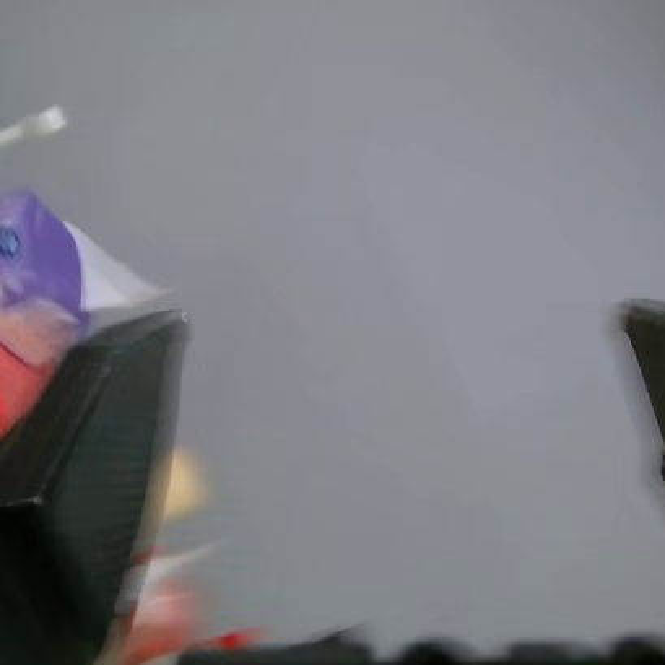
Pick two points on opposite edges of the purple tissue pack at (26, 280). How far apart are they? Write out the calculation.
Real span: about 13.9 cm
Edge pixels: (11, 193), (41, 364)
Span in the image = sqrt((41 - 11)^2 + (364 - 193)^2) = 174 px
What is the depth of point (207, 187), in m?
0.81
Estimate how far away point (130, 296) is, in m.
0.53
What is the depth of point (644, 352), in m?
0.10
